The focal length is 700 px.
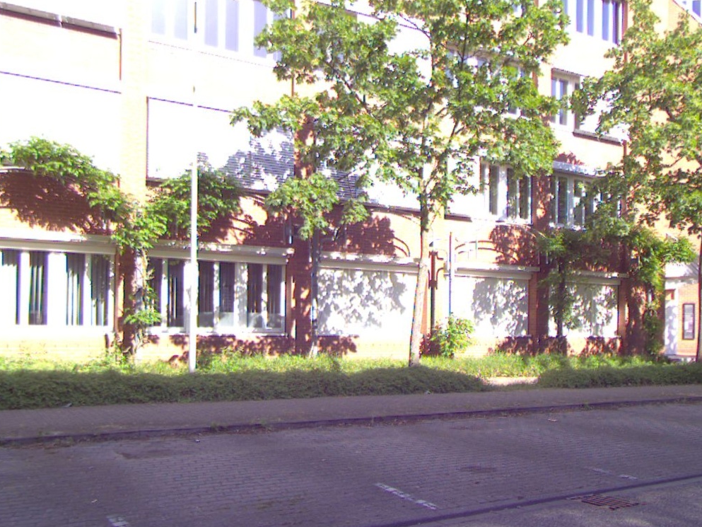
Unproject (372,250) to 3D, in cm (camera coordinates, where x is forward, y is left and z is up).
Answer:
(2029, -61, 34)

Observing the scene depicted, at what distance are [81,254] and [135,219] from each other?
5.72ft

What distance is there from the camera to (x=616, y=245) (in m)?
26.3

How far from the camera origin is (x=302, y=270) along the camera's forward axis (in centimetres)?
1918

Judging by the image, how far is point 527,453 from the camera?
817 cm

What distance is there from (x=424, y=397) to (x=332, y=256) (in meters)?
7.90

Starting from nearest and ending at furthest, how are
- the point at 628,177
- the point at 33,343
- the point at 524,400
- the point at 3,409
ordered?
the point at 3,409, the point at 524,400, the point at 33,343, the point at 628,177

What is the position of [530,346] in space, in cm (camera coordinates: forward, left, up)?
(2371, -611, -271)

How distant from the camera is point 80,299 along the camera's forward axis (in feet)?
53.9

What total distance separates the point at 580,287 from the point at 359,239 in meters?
9.74

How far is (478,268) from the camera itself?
22818mm

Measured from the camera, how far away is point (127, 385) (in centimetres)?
1155

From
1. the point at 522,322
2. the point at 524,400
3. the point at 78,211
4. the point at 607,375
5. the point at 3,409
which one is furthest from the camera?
the point at 522,322

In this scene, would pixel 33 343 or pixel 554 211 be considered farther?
pixel 554 211

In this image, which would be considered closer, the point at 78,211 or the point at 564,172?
the point at 78,211

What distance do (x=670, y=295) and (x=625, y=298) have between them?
6.09 metres

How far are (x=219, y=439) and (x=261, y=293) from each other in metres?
10.5

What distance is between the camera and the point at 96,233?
640 inches

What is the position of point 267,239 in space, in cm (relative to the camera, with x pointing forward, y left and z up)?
(1879, 225, 61)

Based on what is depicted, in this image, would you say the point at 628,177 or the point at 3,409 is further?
the point at 628,177

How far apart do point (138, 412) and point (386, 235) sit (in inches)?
475

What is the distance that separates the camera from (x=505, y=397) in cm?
1286

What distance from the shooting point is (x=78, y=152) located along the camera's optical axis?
14.8m
